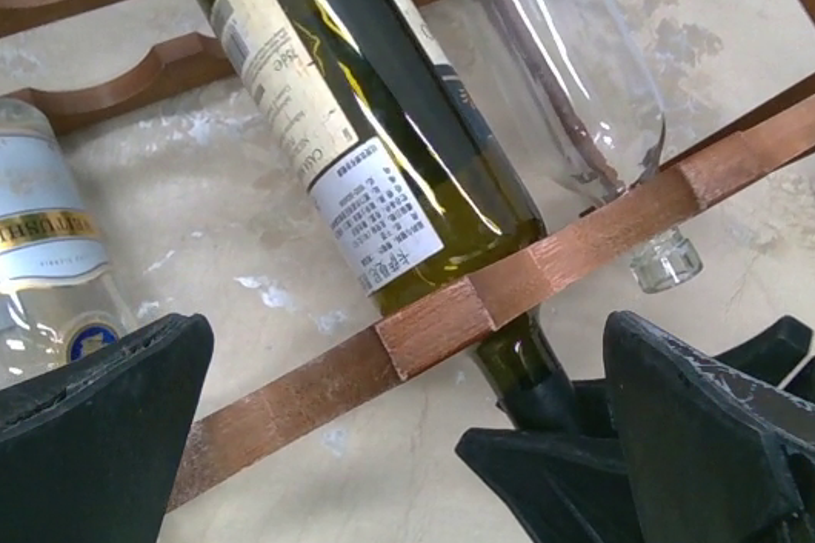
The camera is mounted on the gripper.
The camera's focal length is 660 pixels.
Horizontally, the white label at x=371, y=209 is offset from the gripper to the left.
The distance separating the dark green bottle at x=402, y=169 from the fingertips is 4 inches.
